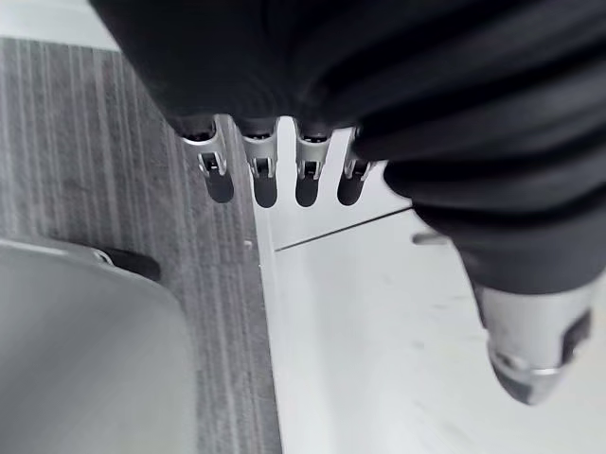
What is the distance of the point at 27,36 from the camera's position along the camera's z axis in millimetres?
472

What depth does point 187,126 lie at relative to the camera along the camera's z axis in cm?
9.8

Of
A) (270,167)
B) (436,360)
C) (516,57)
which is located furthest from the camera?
(436,360)

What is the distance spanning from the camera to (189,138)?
0.11m

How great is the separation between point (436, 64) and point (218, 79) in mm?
49

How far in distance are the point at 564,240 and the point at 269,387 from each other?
0.67 metres

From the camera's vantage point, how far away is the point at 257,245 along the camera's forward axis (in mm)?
632

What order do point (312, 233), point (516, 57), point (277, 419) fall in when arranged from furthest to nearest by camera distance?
point (277, 419) → point (312, 233) → point (516, 57)

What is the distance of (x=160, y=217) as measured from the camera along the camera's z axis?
556 mm

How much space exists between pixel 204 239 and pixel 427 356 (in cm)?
49.9

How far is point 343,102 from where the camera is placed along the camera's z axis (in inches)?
2.66

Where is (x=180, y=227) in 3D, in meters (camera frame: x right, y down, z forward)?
(-0.262, -0.013, 0.569)

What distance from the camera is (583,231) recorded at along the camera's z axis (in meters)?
0.06

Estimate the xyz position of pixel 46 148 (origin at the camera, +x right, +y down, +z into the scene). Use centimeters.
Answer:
(-45.9, -14.7, 49.0)

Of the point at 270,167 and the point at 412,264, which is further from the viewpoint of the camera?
the point at 412,264

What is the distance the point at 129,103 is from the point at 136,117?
2.8 cm

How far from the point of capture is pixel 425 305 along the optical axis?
0.19m

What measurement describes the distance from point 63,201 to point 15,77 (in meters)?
0.23

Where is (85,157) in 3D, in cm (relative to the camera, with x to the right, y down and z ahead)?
(-40.7, -13.8, 51.3)

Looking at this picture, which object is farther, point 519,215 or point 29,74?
point 29,74

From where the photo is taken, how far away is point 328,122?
7.8 centimetres

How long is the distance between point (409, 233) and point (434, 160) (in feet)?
0.45

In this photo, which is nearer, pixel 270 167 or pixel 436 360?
pixel 270 167
